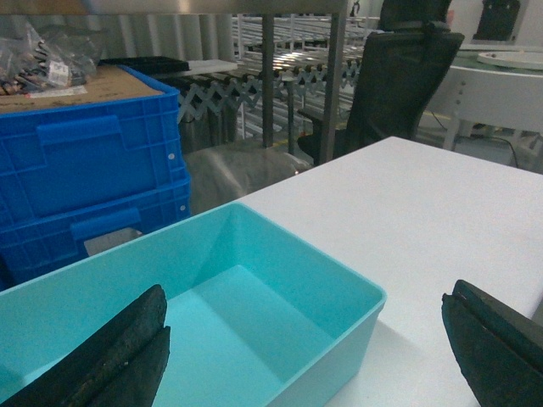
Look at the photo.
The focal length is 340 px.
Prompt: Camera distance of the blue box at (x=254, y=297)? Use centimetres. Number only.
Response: 43.4

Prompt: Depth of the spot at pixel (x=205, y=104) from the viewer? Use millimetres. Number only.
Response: 1629

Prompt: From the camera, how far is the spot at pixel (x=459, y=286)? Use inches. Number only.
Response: 3.9

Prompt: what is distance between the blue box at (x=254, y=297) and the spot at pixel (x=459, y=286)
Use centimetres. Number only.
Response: 35.7

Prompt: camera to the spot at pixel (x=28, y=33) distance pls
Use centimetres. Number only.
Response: 62.4

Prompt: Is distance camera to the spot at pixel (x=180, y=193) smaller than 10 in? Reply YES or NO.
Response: NO

